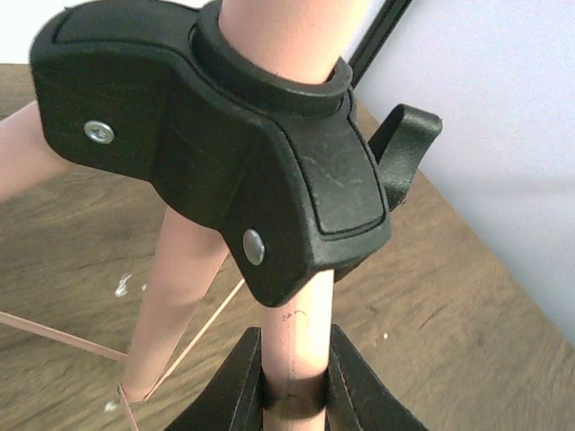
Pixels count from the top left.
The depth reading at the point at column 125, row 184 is 34 cm.
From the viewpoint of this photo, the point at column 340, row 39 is 6 cm away.
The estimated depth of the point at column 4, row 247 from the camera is 26 cm.
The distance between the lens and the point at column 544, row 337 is 48 cm.
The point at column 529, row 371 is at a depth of 42 cm.
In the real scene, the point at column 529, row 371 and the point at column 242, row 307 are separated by 37 cm, point to point.
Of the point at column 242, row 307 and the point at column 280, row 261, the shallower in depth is the point at column 280, row 261.
